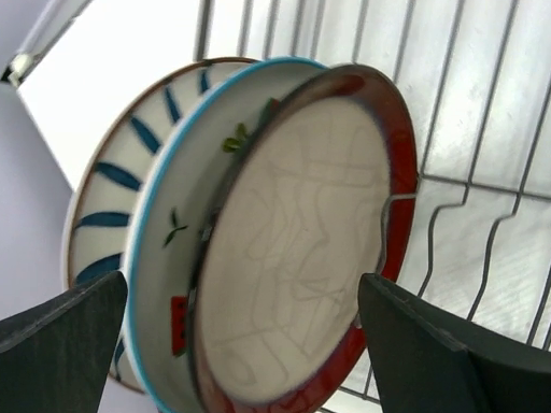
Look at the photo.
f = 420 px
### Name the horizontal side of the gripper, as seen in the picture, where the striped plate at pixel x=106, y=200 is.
left

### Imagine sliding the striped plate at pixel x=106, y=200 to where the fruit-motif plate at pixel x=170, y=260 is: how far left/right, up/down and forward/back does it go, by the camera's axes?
right: 3.1 centimeters, down: 2.7 centimeters, back: 0.5 centimeters

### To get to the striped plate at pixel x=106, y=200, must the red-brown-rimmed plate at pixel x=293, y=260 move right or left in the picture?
left

